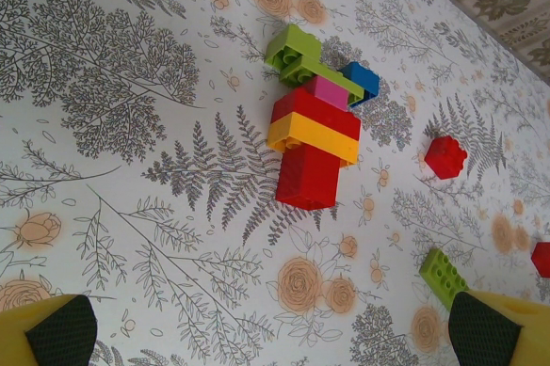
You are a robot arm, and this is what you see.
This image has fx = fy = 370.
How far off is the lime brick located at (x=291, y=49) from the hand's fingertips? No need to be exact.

0.22 meters

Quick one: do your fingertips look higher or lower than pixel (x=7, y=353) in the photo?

higher

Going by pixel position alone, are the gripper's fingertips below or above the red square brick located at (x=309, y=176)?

below

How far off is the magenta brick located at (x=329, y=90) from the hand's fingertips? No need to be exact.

0.22 meters

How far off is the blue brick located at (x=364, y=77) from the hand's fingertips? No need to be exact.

0.25 meters

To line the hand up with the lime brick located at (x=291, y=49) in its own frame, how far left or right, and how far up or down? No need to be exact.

right: 0.02 meters / up: 0.04 meters

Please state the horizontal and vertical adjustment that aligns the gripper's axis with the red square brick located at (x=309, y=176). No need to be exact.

right: 0.03 meters / down: 0.04 meters

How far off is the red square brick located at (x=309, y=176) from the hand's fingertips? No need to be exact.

0.17 meters

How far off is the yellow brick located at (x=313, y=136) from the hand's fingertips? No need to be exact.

0.19 meters

